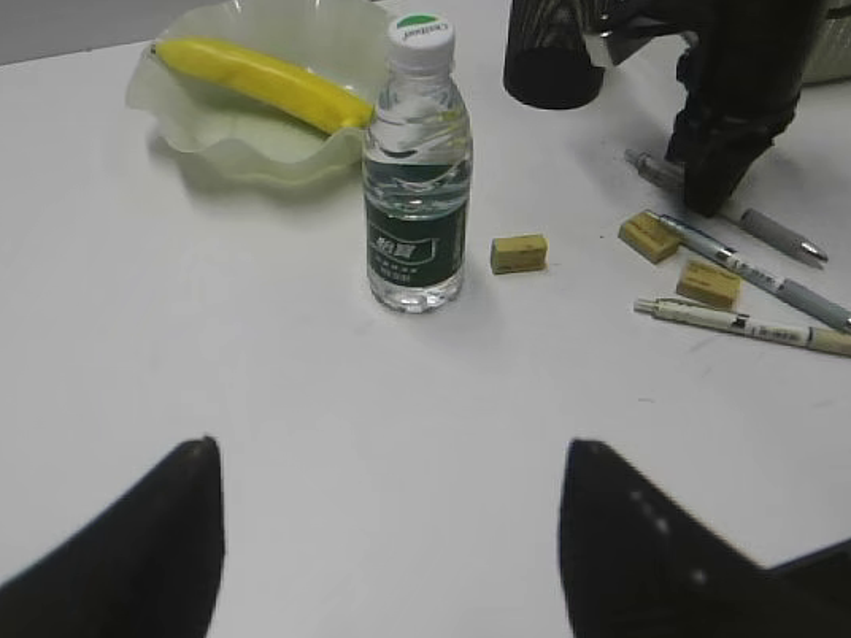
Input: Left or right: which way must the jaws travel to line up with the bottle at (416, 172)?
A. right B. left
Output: A. right
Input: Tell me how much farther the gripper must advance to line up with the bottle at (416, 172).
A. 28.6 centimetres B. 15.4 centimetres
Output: A. 28.6 centimetres
